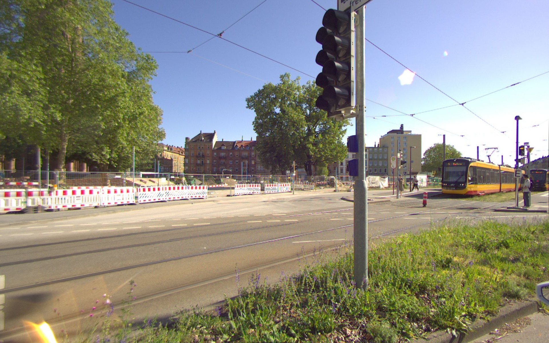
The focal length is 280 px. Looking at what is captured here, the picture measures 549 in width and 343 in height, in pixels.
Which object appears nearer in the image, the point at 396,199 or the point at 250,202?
the point at 250,202

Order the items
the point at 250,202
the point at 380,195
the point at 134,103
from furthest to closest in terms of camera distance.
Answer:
the point at 134,103
the point at 380,195
the point at 250,202

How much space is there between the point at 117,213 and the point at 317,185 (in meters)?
37.0

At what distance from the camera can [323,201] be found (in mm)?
17934

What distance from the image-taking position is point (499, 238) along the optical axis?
18.2 ft

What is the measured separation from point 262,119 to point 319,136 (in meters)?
11.0

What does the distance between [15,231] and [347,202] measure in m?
14.8

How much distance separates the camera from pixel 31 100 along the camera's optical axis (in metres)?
21.7

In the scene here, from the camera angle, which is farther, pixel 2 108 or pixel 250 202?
pixel 2 108

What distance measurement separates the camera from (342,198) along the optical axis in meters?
19.6

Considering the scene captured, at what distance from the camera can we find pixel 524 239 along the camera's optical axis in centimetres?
564

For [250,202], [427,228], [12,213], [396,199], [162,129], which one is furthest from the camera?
[162,129]

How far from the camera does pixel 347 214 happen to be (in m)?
11.4

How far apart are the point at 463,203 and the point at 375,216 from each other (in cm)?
913

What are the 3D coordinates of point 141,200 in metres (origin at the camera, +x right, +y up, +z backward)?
(-9.08, -1.77, -18.96)

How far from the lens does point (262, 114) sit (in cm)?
5265

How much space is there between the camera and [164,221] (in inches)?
374

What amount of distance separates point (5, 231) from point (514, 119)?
71.0 ft

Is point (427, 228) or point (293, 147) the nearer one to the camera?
point (427, 228)

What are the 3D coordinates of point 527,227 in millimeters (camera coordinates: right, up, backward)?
(6140, -1256, -6873)

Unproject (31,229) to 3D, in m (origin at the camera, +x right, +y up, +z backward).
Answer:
(-7.17, -1.57, -8.22)

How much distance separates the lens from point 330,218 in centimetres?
1034

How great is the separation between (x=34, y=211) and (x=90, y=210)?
2601 mm
